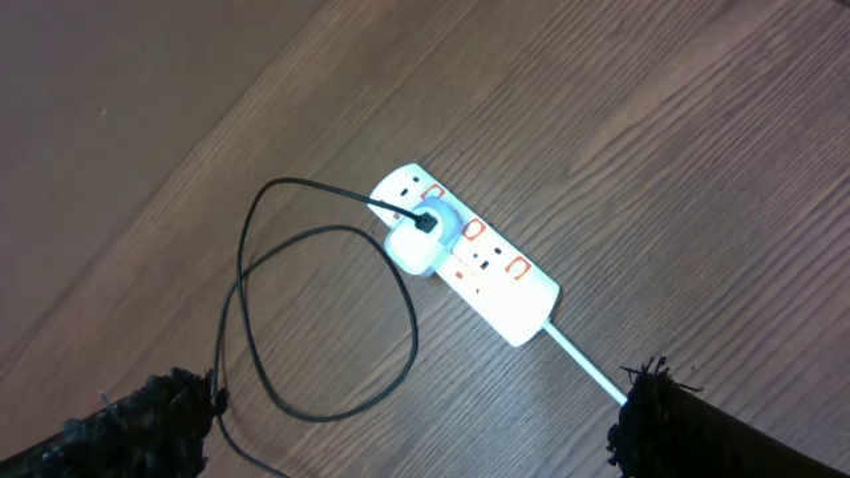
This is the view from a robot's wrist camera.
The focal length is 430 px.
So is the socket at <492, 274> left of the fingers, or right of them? right
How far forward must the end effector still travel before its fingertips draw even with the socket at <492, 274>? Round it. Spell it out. twenty-six centimetres
